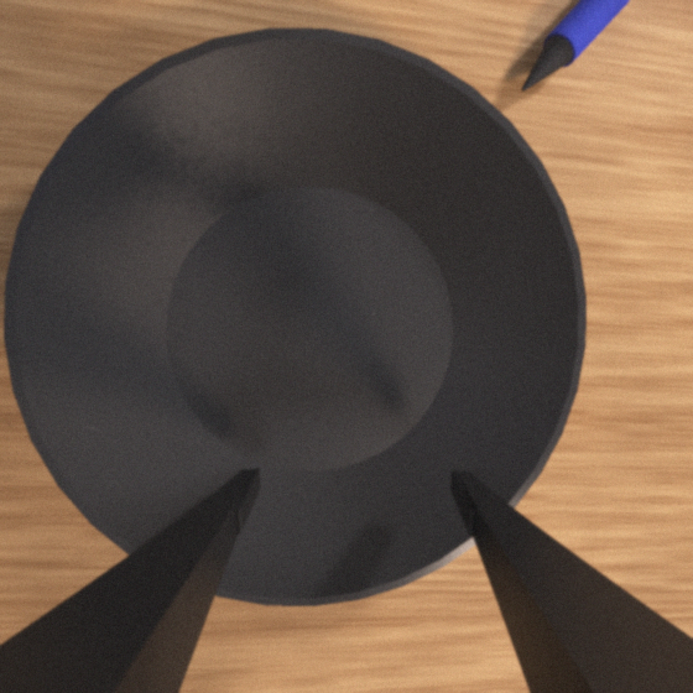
Q1. What's the distance from my viewpoint to the plate located at (296, 308), in inches?
A1. around 6.1 inches

Q2. Please tell me the depth of the point at (656, 180) as seen from the camera. [inches]
A2. around 6.7 inches

Q3. How far does the point at (474, 20) lie from the point of view of this shot, in inches?
A3. around 6.0 inches

Q4. Could you work out the distance between the point at (21, 27) and the plate located at (296, 308), in inches?
A4. around 4.8 inches

Q5. Is it more than 10 inches from the camera to the point at (258, 448)?
A5. no

